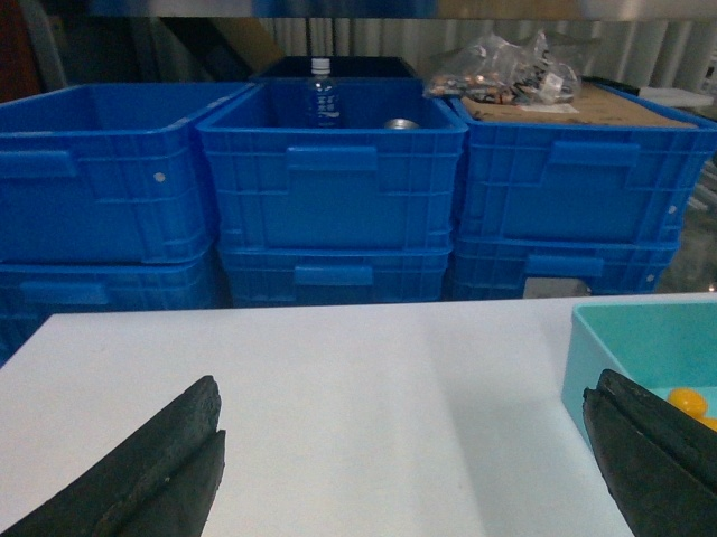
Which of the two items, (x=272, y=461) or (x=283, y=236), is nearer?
(x=272, y=461)

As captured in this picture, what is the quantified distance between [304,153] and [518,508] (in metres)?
0.407

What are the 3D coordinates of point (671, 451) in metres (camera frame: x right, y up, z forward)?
(0.052, -0.030, 0.079)

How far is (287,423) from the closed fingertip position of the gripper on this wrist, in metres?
0.345

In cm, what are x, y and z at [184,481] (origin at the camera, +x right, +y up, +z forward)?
(-3.4, -3.7, 8.4)

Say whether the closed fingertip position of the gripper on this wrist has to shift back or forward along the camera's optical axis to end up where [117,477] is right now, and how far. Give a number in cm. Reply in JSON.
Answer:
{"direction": "back", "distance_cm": 3.1}

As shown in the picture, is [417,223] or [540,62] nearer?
[417,223]

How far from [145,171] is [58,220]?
0.421ft

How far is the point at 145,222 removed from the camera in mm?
526

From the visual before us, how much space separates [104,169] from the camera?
19.36 inches

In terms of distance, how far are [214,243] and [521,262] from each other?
0.428 m

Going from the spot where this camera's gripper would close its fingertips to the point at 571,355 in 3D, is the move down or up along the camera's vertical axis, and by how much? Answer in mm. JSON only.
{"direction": "down", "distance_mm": 44}

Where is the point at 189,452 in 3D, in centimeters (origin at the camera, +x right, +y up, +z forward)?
(-3.4, -3.3, 8.6)

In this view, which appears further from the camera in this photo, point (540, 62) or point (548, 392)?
point (540, 62)

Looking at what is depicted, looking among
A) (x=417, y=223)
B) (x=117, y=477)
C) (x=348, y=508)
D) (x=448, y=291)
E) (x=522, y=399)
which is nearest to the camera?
(x=117, y=477)

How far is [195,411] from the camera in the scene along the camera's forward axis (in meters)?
0.088

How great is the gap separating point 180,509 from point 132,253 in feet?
1.742

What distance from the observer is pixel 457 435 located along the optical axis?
0.404m

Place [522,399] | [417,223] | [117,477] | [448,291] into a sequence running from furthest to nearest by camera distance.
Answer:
[448,291] → [417,223] → [522,399] → [117,477]

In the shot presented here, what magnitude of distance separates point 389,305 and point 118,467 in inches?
20.15

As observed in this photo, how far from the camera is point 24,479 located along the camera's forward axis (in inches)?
14.50

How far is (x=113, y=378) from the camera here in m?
0.469

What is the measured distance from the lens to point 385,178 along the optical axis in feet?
1.800

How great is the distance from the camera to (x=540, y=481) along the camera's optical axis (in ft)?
1.192

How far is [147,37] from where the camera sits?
3.518ft

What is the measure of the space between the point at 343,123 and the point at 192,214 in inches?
17.10

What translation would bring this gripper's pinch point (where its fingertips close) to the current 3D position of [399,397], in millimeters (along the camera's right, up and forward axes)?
(21, -93, 345)
